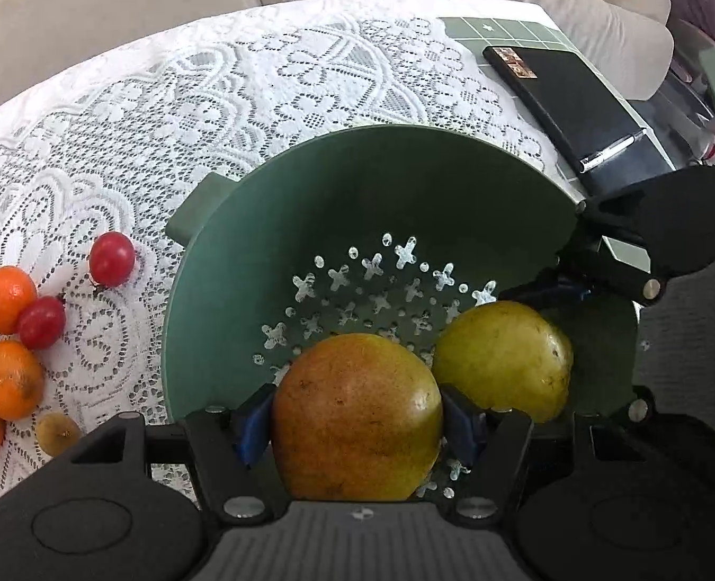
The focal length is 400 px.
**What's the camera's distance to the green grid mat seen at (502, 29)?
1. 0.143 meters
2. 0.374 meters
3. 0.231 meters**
2

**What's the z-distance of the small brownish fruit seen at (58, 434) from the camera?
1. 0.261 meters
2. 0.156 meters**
2

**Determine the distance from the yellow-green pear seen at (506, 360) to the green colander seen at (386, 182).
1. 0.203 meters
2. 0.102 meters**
2

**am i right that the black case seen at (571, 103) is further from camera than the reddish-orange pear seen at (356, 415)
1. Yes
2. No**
1

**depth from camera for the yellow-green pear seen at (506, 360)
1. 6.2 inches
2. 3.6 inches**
1

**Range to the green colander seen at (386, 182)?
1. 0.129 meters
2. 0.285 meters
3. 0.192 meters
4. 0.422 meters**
3

